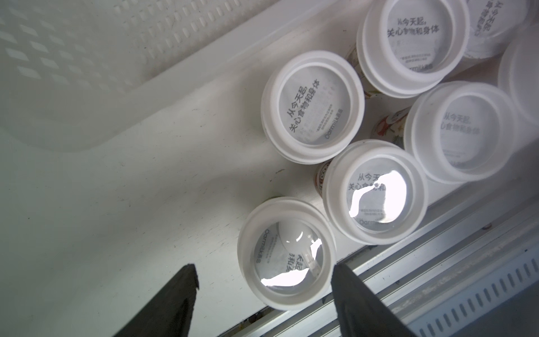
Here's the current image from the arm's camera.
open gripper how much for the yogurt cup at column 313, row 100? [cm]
The width across the yogurt cup at column 313, row 100 works out to 6.9 centimetres.

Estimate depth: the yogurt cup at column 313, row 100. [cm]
The yogurt cup at column 313, row 100 lies at roughly 13.5 centimetres from the camera.

